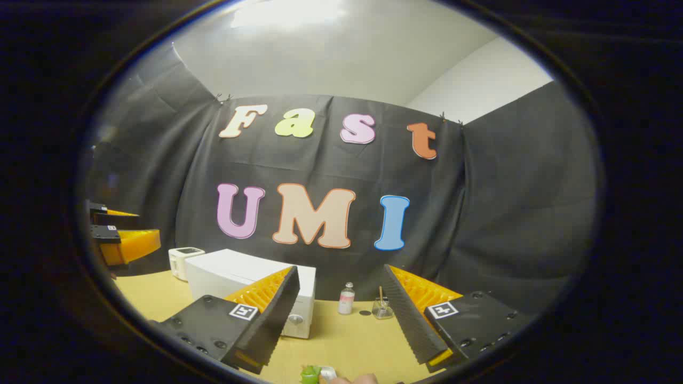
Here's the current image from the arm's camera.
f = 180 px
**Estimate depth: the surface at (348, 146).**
Its depth is about 82.2 cm.

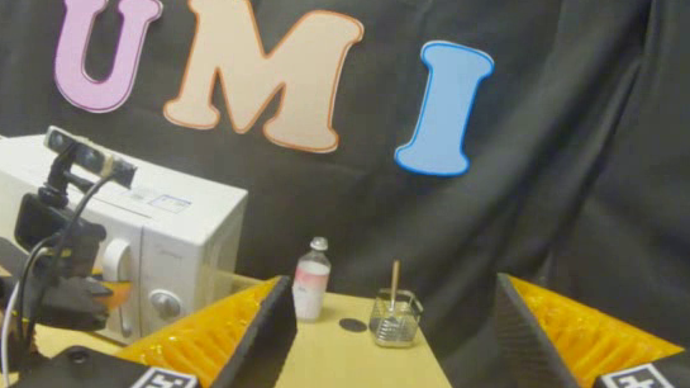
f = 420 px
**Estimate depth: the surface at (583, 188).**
Its depth is about 81.4 cm.

